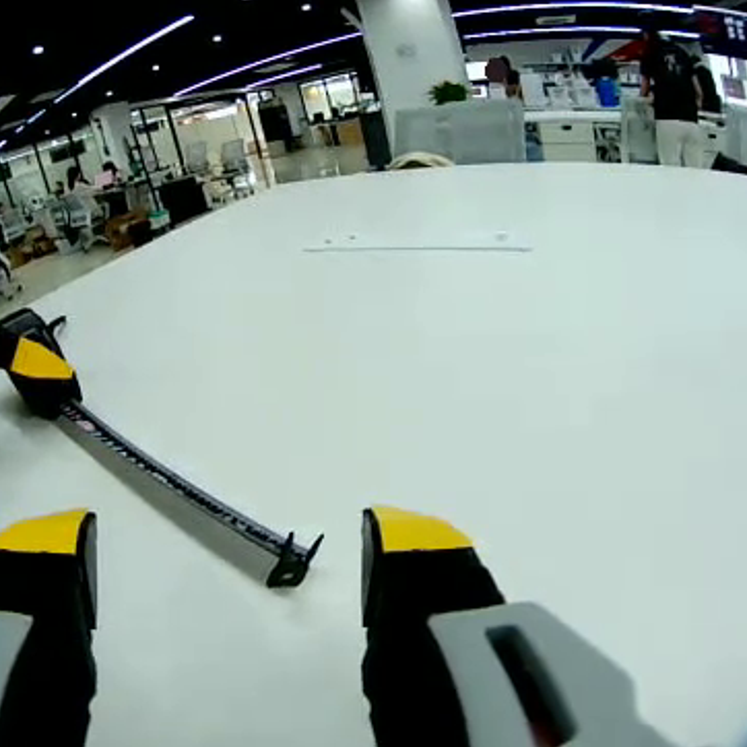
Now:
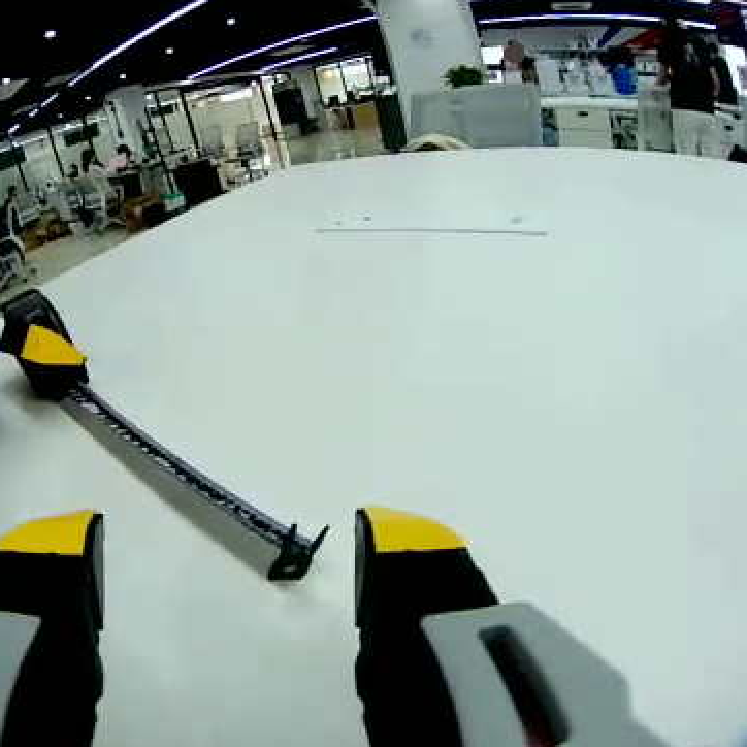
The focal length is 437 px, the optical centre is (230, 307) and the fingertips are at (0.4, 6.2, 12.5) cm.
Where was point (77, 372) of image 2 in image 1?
[69, 388]
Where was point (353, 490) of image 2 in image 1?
[347, 499]
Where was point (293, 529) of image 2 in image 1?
[290, 538]
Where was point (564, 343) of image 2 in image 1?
[553, 355]
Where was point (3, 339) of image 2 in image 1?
out of view
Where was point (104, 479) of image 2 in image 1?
[100, 495]
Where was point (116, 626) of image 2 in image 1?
[111, 629]
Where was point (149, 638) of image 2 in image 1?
[147, 646]
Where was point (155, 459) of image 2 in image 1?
[152, 474]
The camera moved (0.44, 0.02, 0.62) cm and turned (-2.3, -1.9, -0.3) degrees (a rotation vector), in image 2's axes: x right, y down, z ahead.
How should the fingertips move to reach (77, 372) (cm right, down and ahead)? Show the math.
Match in image 1: (69, 388)
Lens distortion: too large to triangulate
Depth ≈ 33.8 cm
Right of the camera ≈ -12.5 cm
Down from the camera ≈ 5.3 cm
From the fingertips = (right, down, depth) - fingertips = (-12.5, 5.3, 33.8) - (0.4, 6.2, 12.5) = (-12.9, -0.9, 21.3) cm
Is that point where the fingertips would close? no
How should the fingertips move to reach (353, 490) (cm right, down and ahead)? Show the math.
Match in image 1: (347, 499)
Lens distortion: too large to triangulate
Depth ≈ 18.5 cm
Right of the camera ≈ 5.7 cm
Down from the camera ≈ 8.5 cm
From the fingertips = (right, down, depth) - fingertips = (5.7, 8.5, 18.5) - (0.4, 6.2, 12.5) = (5.3, 2.3, 6.0) cm
Is that point where the fingertips would close? no
